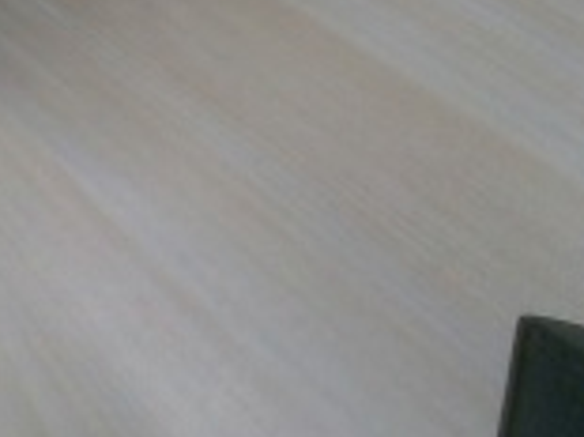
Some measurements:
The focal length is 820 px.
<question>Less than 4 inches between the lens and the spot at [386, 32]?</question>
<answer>Nope</answer>
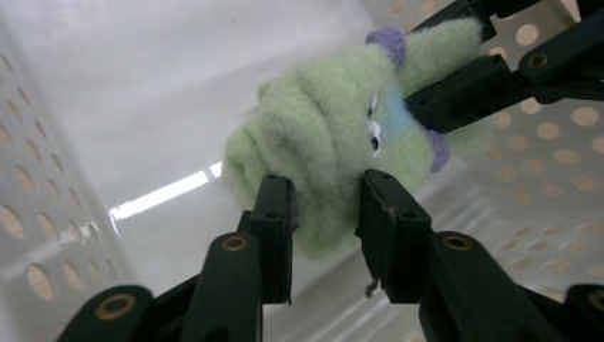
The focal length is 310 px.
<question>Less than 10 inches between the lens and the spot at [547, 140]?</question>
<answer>Yep</answer>
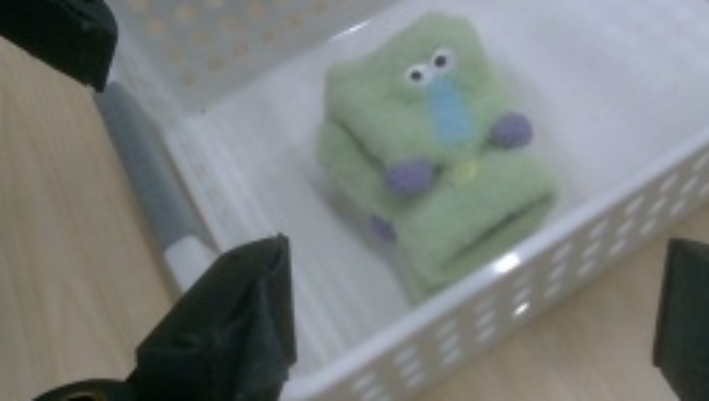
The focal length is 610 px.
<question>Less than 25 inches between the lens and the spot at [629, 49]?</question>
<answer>Yep</answer>
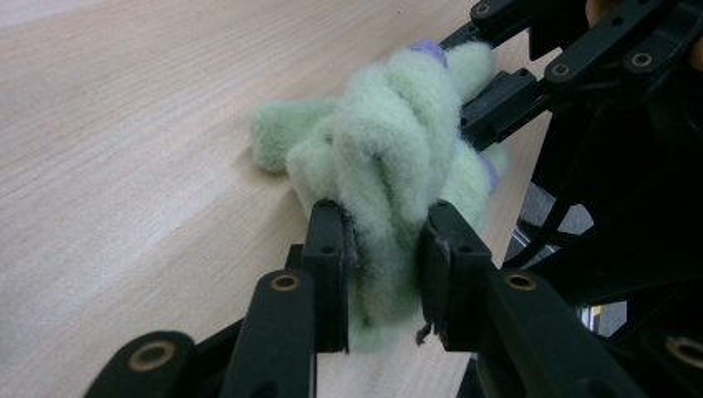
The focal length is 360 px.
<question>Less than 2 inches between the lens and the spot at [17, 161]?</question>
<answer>Nope</answer>
